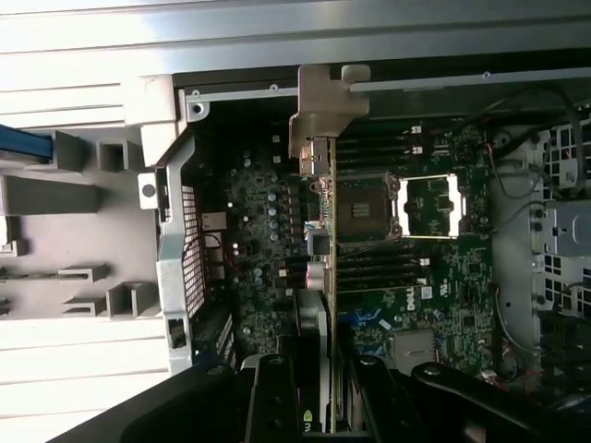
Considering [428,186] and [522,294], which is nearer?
[428,186]

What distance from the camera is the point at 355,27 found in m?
0.39

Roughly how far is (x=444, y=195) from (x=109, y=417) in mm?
376

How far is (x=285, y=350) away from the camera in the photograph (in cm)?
12.3

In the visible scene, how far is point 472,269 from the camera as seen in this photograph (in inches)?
15.44

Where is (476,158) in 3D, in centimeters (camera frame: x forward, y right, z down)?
(38.5, 19.5, -7.2)

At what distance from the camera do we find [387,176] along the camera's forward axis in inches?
15.02

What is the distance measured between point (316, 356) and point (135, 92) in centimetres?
19.7

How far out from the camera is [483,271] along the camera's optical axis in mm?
395

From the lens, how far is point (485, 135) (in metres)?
0.39

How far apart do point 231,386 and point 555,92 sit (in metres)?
0.33

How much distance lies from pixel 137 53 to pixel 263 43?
0.14m

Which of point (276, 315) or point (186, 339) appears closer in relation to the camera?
point (186, 339)

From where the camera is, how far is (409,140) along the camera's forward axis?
1.232 ft

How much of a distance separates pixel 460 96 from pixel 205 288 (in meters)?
0.28

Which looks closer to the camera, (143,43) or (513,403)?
(513,403)

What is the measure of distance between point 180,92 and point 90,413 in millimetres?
389

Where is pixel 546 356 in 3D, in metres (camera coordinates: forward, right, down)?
(0.351, 0.246, 0.128)

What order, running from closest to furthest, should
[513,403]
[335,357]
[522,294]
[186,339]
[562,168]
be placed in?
[513,403]
[335,357]
[186,339]
[562,168]
[522,294]

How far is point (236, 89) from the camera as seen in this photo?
23.0 centimetres

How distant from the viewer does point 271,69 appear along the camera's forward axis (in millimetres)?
229

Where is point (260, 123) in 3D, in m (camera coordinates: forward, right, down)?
(0.363, -0.034, -0.103)

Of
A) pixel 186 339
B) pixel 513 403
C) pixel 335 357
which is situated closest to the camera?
pixel 513 403
